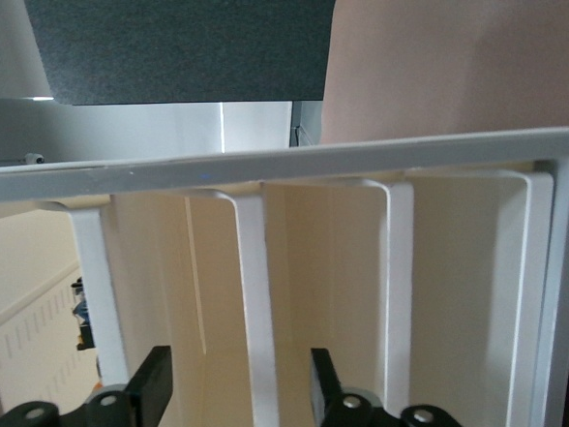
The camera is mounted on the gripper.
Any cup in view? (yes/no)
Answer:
no
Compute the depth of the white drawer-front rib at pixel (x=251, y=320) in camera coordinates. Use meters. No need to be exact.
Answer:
0.17 metres
